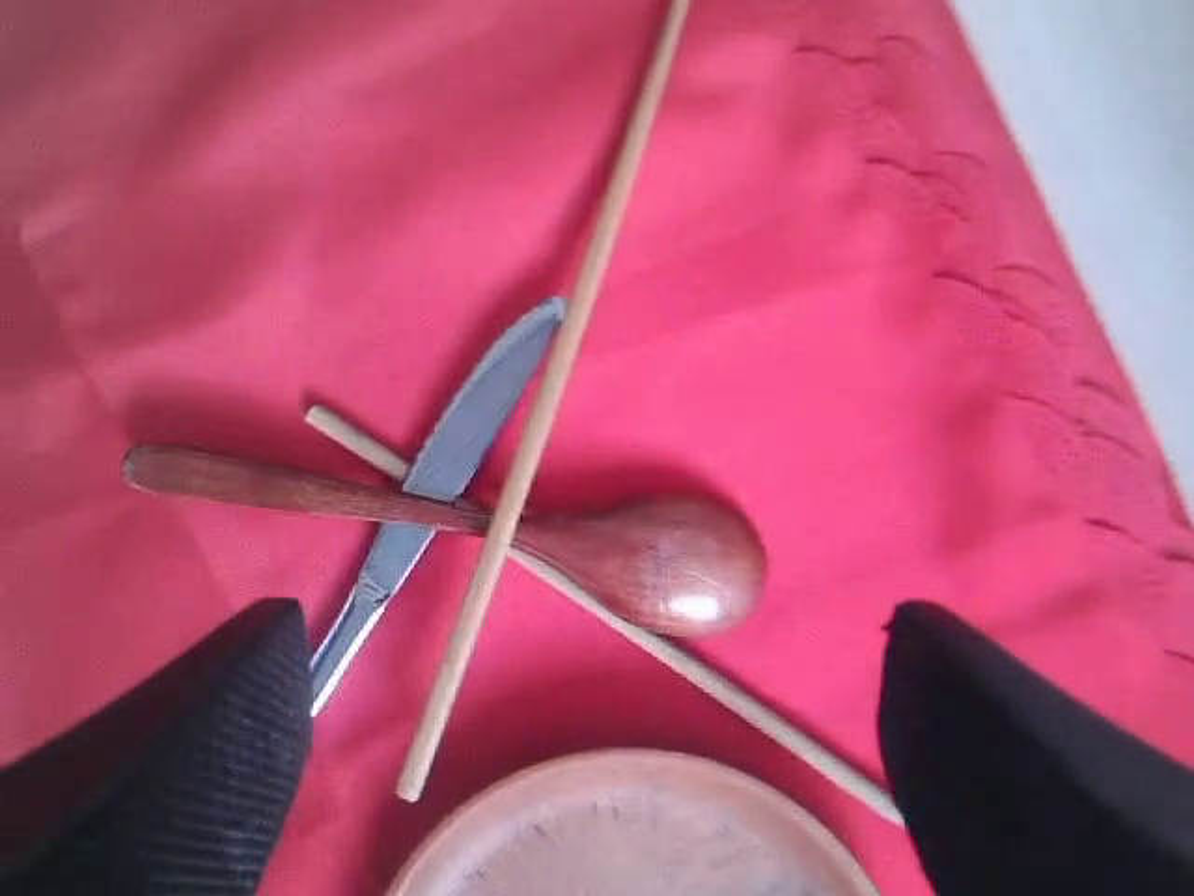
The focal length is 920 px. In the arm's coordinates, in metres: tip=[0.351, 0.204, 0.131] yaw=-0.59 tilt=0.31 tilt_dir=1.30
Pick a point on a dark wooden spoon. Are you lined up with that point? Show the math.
Dark wooden spoon: pixel (678, 564)
Going straight down, the gripper lands at: (630, 494)
Error right in the picture: about 0.013 m
Error up in the picture: about -0.016 m
Picture right, in the arm's axes = (cos(yaw), sin(yaw)) = (cos(-0.59), sin(-0.59)) = (0.831, -0.556)
Picture up, in the arm's axes = (-sin(yaw), cos(yaw)) = (0.556, 0.831)
Move = error right * picture right + error up * picture up = 0.013 * (0.831, -0.556) + (-0.016) * (0.556, 0.831) = (0.002, -0.021) m
Target = tip + move = (0.351, 0.204) + (0.002, -0.021) = (0.353, 0.183) m
Distance to move = sqrt(0.002^2 + (-0.021)^2) = 0.021 m
Lined up (within 0.02 m)? 0.021 >= 0.02, so no
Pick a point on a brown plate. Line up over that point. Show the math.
Brown plate: pixel (610, 822)
Going straight down, the gripper lands at: (630, 494)
Error right in the picture: about -0.003 m
Error up in the picture: about -0.089 m
Picture right, in the arm's axes = (cos(yaw), sin(yaw)) = (cos(-0.59), sin(-0.59)) = (0.831, -0.556)
Picture up, in the arm's axes = (-sin(yaw), cos(yaw)) = (0.556, 0.831)
Move = error right * picture right + error up * picture up = -0.003 * (0.831, -0.556) + (-0.089) * (0.556, 0.831) = (-0.052, -0.072) m
Target = tip + move = (0.351, 0.204) + (-0.052, -0.072) = (0.299, 0.132) m
Distance to move = sqrt((-0.052)^2 + (-0.072)^2) = 0.089 m
Lined up before the move (within 0.02 m)? 0.089 >= 0.02, so no
